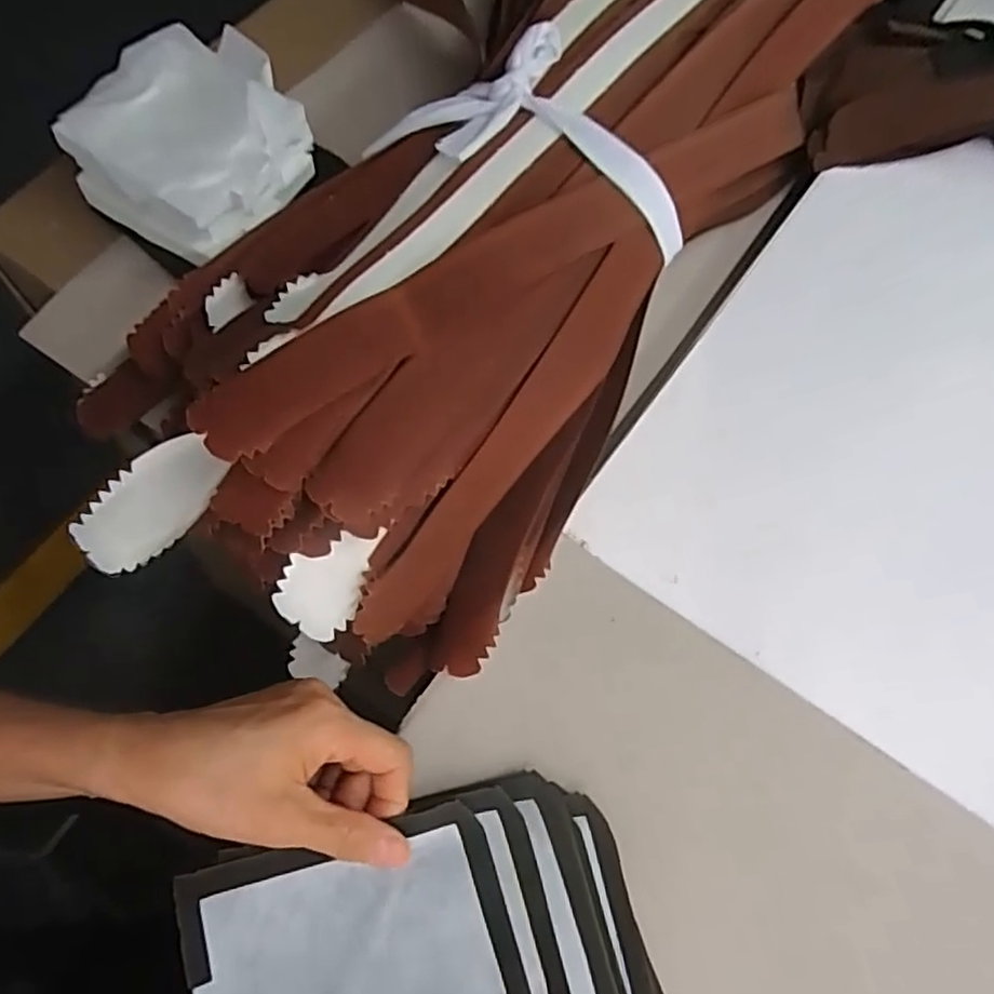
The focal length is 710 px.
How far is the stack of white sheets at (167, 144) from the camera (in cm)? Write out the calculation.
Edges: (84, 197), (270, 64)
Real span ≈ 15.1 cm
Apparent span = sqrt((270 - 84)^2 + (197 - 64)^2) = 229 px
Depth = focal length * real span / apparent span = 710 * 15.1 / 229 = 46.8 cm
